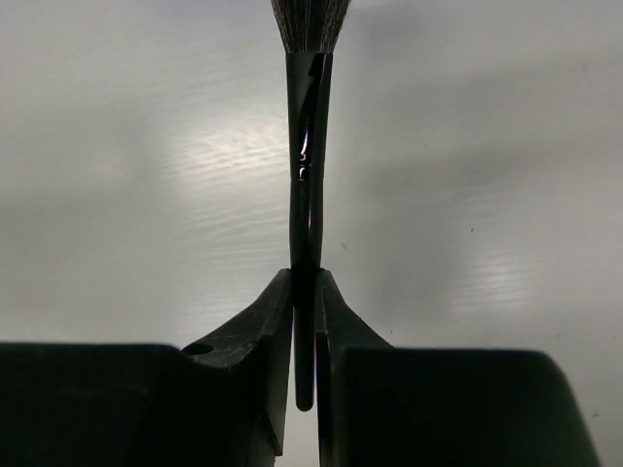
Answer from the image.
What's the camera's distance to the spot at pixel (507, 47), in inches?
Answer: 7.7 inches
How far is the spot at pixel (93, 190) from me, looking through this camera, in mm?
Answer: 228 millimetres
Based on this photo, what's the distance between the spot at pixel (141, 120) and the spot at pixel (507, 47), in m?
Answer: 0.203 metres
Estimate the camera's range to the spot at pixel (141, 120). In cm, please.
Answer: 21.7 centimetres
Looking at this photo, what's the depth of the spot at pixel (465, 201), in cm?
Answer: 21.6 centimetres
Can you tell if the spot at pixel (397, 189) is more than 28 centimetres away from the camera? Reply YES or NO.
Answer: NO
